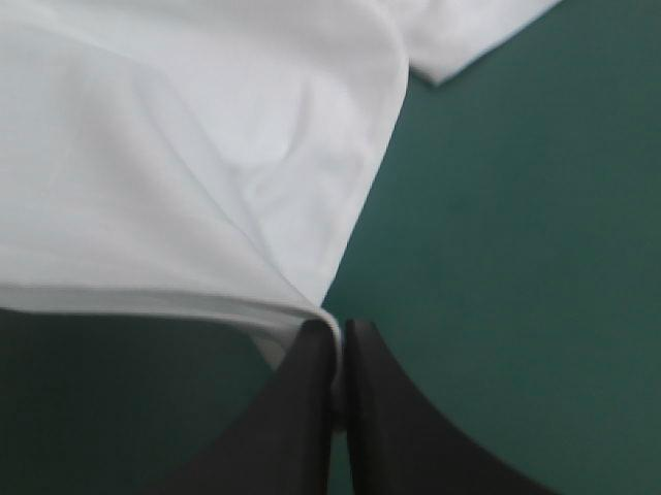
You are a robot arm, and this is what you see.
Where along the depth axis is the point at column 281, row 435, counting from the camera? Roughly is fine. 7 cm.
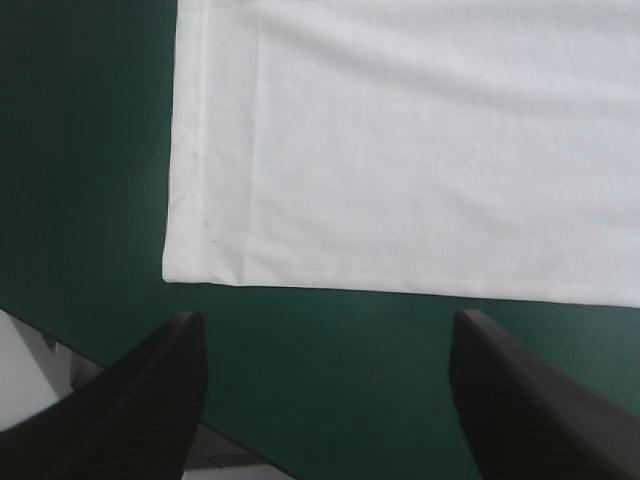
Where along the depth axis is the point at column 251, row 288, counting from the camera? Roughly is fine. 29 cm.
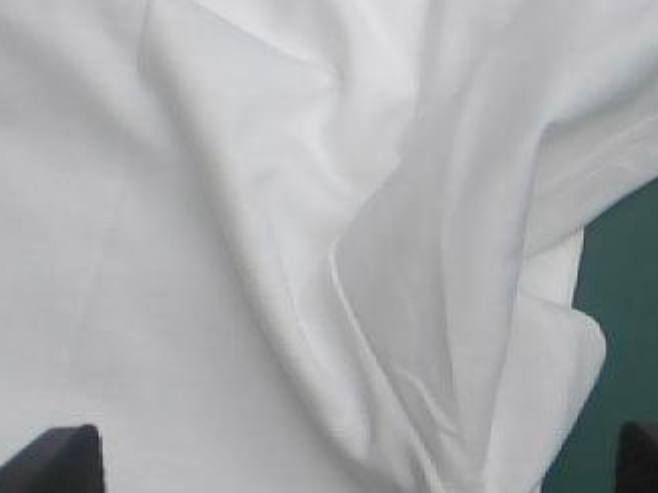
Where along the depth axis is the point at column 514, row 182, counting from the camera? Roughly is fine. 27 cm.
